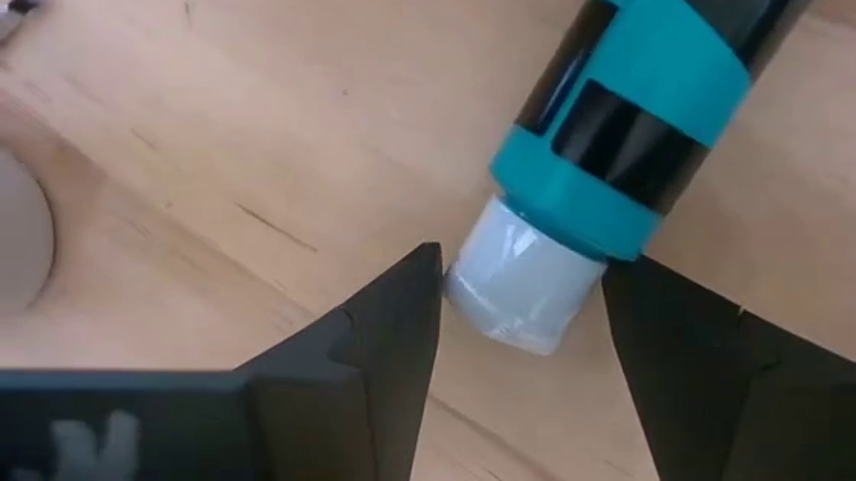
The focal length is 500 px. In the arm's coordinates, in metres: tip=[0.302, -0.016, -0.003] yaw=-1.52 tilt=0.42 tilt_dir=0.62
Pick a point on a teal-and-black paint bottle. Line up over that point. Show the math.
Teal-and-black paint bottle: at (670, 37)
Where the gripper would land: (532, 292)
Offset right in the picture ~ 0.025 m
Offset up in the picture ~ 0.046 m
Picture right, in the arm's axes = (cos(yaw), sin(yaw)) = (cos(-1.52), sin(-1.52)) = (0.051, -0.999)
Picture up, in the arm's axes = (-sin(yaw), cos(yaw)) = (0.999, 0.051)
Move = offset right * picture right + offset up * picture up = 0.025 * (0.051, -0.999) + 0.046 * (0.999, 0.051) = (0.047, -0.023) m
Goal = tip + move = (0.302, -0.016) + (0.047, -0.023) = (0.349, -0.039) m
Distance to move = sqrt(0.047**2 + (-0.023)**2) = 0.052 m
Already lined up (within 0.02 m)? 0.052 >= 0.02, so no
